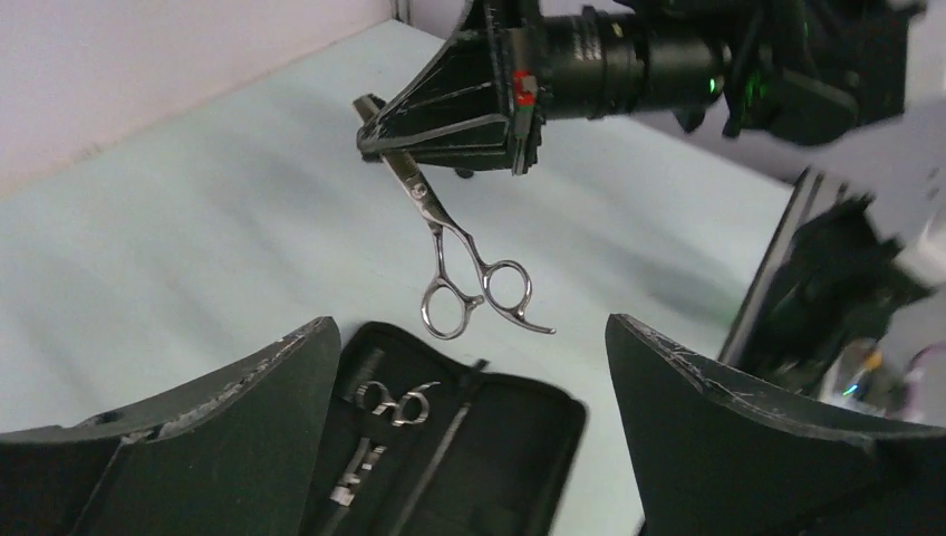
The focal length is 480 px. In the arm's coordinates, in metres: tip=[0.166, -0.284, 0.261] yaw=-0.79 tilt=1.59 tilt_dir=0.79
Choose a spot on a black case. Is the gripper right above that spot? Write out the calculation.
Black case: at (503, 423)
Spot straight below the gripper: (442, 531)
Offset right in the image ≈ 0.043 m
Offset up in the image ≈ 0.072 m
Image right, in the arm's axes = (cos(yaw), sin(yaw)) = (cos(-0.79), sin(-0.79)) = (0.704, -0.710)
Image up, in the arm's axes = (-sin(yaw), cos(yaw)) = (0.710, 0.704)
Move = offset right × image right + offset up × image up = 0.043 × (0.704, -0.710) + 0.072 × (0.710, 0.704) = (0.081, 0.020) m
Target = tip + move = (0.166, -0.284) + (0.081, 0.020) = (0.247, -0.264) m
Length of the move = √(0.081² + 0.020²) = 0.083 m
Lined up (within 0.02 m)? 0.083 ≥ 0.02, so no
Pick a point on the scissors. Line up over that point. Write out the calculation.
Scissors: at (398, 161)
Spot straight below the gripper: (442, 531)
Offset right in the image ≈ -0.037 m
Offset up in the image ≈ 0.126 m
Image right, in the arm's axes = (cos(yaw), sin(yaw)) = (cos(-0.79), sin(-0.79)) = (0.704, -0.710)
Image up, in the arm's axes = (-sin(yaw), cos(yaw)) = (0.710, 0.704)
Move = offset right × image right + offset up × image up = -0.037 × (0.704, -0.710) + 0.126 × (0.710, 0.704) = (0.063, 0.115) m
Target = tip + move = (0.166, -0.284) + (0.063, 0.115) = (0.229, -0.169) m
Length of the move = √(0.063² + 0.115²) = 0.131 m
Lined up before the move (within 0.02 m)? 0.131 ≥ 0.02, so no
